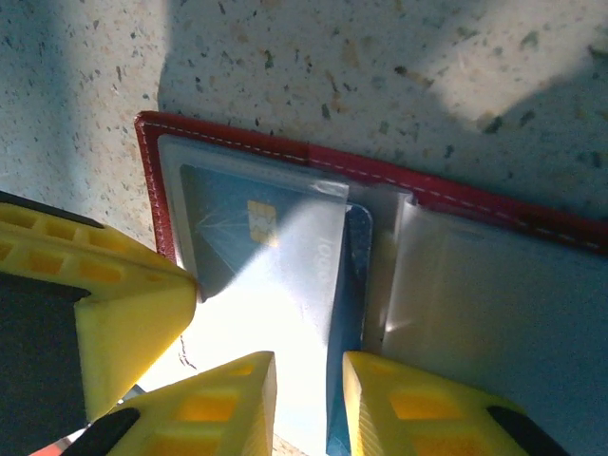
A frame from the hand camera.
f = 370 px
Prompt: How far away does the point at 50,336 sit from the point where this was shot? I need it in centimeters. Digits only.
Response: 8

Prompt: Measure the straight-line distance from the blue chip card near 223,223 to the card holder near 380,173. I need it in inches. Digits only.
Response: 2

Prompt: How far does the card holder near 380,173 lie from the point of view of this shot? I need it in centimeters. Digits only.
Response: 7

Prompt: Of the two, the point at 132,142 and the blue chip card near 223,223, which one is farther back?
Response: point at 132,142

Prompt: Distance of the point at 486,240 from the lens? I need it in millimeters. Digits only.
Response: 62

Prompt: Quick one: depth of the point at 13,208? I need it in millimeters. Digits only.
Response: 102

